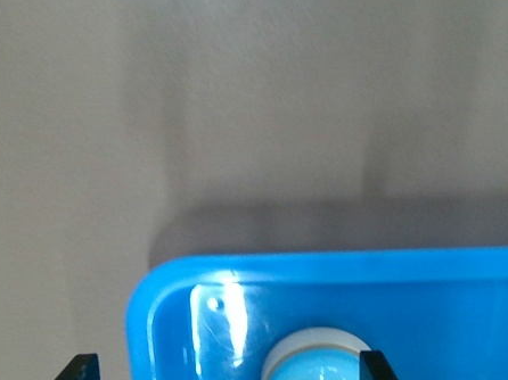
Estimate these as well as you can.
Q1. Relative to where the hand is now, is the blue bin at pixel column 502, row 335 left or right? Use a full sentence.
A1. Measured against the claw, the blue bin at pixel column 502, row 335 lies right.

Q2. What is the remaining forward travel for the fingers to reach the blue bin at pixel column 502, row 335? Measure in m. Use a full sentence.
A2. The forward distance from the fingertips along the gripper's pointing direction to the blue bin at pixel column 502, row 335 is 0.059 meters.

